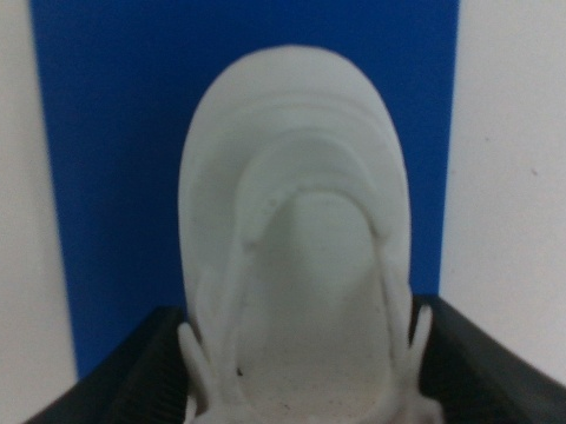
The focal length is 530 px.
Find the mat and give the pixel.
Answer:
(107, 118)

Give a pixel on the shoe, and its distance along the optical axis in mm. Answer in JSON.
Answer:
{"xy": [296, 177], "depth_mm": 104}

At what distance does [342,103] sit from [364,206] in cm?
2.9

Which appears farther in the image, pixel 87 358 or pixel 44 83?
pixel 87 358

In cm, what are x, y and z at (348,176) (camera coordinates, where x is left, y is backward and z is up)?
(-1.5, -12.0, 0.8)

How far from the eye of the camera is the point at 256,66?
0.139m

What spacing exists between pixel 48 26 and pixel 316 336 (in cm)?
11.2

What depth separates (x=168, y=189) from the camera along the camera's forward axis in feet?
0.522

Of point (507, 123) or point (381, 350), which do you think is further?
point (507, 123)

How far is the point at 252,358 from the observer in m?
0.100

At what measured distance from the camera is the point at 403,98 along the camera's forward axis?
6.08 inches

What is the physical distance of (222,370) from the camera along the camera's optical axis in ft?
0.334

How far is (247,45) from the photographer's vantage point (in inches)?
5.79

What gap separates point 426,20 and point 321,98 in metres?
0.046

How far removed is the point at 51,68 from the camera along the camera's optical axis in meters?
0.149

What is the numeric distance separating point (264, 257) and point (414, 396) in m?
0.045

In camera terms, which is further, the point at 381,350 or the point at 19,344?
the point at 19,344

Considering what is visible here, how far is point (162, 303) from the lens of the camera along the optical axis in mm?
170

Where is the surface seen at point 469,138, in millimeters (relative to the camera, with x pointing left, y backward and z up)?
(-56, -162, 22)
